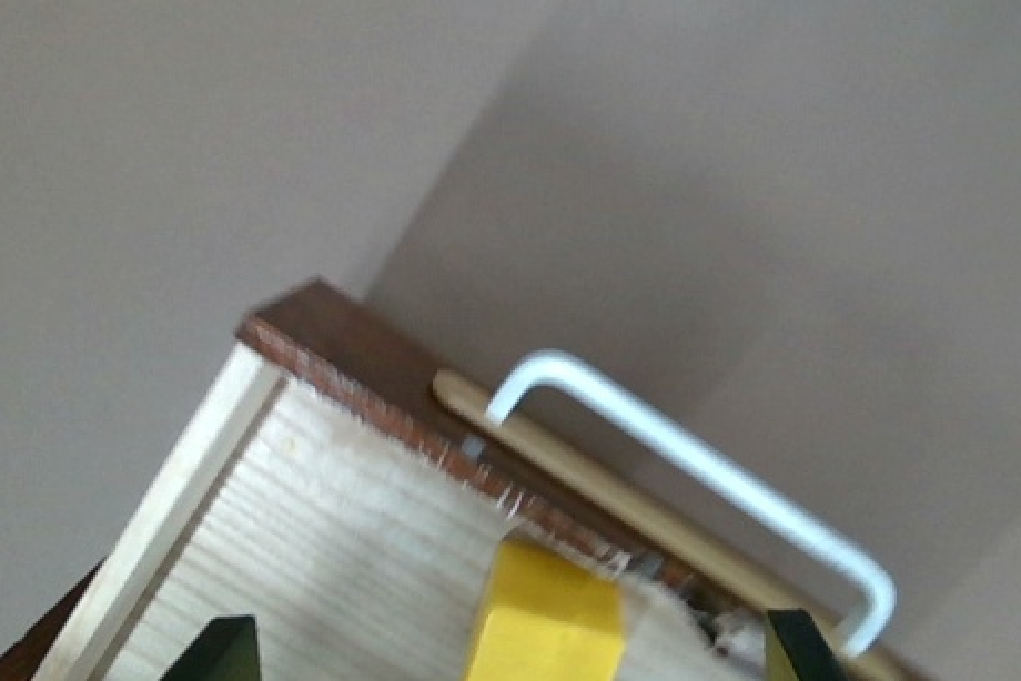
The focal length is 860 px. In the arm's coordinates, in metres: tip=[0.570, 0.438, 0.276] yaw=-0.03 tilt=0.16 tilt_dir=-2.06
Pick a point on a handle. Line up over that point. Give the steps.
Handle: pixel (556, 369)
Going straight down, the gripper lands at: (561, 389)
Offset right in the image ≈ -0.002 m
Offset up in the image ≈ 0.007 m
Image right, in the arm's axes = (cos(yaw), sin(yaw)) = (cos(-0.03), sin(-0.03)) = (1.000, -0.030)
Image up, in the arm's axes = (-sin(yaw), cos(yaw)) = (0.030, 1.000)
Move = offset right × image right + offset up × image up = -0.002 × (1.000, -0.030) + 0.007 × (0.030, 1.000) = (-0.002, 0.007) m
Goal = tip + move = (0.570, 0.438) + (-0.002, 0.007) = (0.568, 0.445) m
Distance to move = √((-0.002)² + 0.007²) = 0.007 m
Lined up to begin with (within 0.02 m)? 0.007 < 0.02, so yes
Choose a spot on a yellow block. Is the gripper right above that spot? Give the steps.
Yellow block: pixel (547, 646)
Going straight down, the gripper lands at: (561, 389)
Offset right in the image ≈ -0.004 m
Offset up in the image ≈ -0.085 m
Image right, in the arm's axes = (cos(yaw), sin(yaw)) = (cos(-0.03), sin(-0.03)) = (1.000, -0.030)
Image up, in the arm's axes = (-sin(yaw), cos(yaw)) = (0.030, 1.000)
Move = offset right × image right + offset up × image up = -0.004 × (1.000, -0.030) + (-0.085) × (0.030, 1.000) = (-0.007, -0.085) m
Goal = tip + move = (0.570, 0.438) + (-0.007, -0.085) = (0.563, 0.353) m
Distance to move = √((-0.007)² + (-0.085)²) = 0.085 m
Lined up (within 0.02 m)? 0.085 ≥ 0.02, so no
